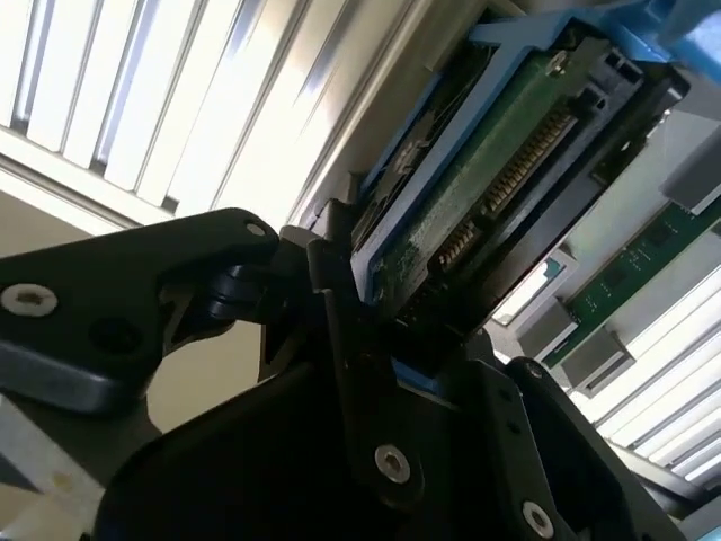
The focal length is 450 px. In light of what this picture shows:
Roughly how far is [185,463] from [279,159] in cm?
19.3

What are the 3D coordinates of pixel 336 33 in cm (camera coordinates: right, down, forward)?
(-1.0, -10.7, 20.2)

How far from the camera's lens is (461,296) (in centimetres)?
10.9

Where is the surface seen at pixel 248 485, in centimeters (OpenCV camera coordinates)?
(-1.6, 3.1, 6.4)

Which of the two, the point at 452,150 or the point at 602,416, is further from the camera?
the point at 602,416

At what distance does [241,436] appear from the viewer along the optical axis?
0.069m

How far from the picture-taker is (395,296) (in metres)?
0.118

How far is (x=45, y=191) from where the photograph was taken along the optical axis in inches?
9.98

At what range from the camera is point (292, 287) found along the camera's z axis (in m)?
0.110

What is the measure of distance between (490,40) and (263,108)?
0.386 ft

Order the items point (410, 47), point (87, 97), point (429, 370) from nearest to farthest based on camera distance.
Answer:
point (429, 370), point (410, 47), point (87, 97)

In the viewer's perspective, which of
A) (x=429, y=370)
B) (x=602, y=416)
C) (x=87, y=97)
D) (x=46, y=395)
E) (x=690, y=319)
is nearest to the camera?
(x=46, y=395)

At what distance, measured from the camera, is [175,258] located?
0.088 meters

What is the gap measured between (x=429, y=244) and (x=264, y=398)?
0.059m

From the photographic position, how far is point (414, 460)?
0.069m

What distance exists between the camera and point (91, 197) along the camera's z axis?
254 mm

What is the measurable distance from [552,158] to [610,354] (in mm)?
201

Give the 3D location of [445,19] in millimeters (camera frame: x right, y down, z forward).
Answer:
(37, -106, 189)

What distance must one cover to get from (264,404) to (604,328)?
0.823 ft

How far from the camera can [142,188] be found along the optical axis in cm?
24.9

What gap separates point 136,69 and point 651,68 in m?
0.218

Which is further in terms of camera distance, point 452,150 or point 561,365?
point 561,365

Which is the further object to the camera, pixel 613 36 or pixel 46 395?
pixel 613 36
